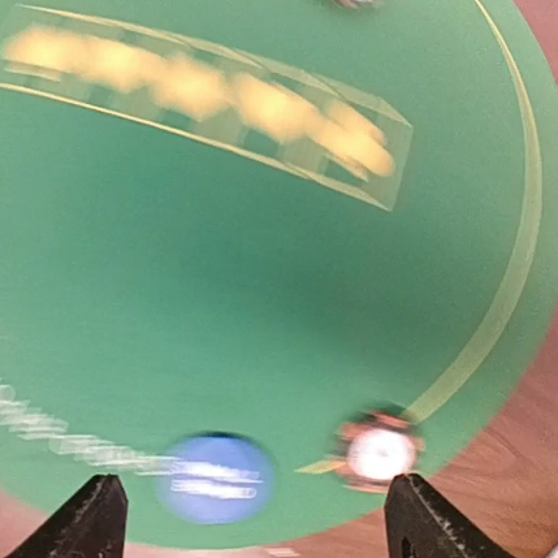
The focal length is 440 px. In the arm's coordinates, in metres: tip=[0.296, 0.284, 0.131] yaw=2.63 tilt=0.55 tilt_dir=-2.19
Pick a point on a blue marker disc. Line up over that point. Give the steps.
Blue marker disc: pixel (220, 481)
Spot straight below the gripper: (239, 411)
Gap right in the image ≈ -0.009 m
Gap up in the image ≈ -0.036 m
Image right, in the arm's axes = (cos(yaw), sin(yaw)) = (cos(2.63), sin(2.63)) = (-0.872, 0.490)
Image up, in the arm's axes = (-sin(yaw), cos(yaw)) = (-0.490, -0.872)
Move = gap right × image right + gap up × image up = -0.009 × (-0.872, 0.490) + (-0.036) × (-0.490, -0.872) = (0.025, 0.027) m
Goal = tip + move = (0.296, 0.284) + (0.025, 0.027) = (0.321, 0.311) m
Distance to move = √(0.025² + 0.027²) = 0.037 m
Already lined up (within 0.02 m)? 0.037 ≥ 0.02, so no
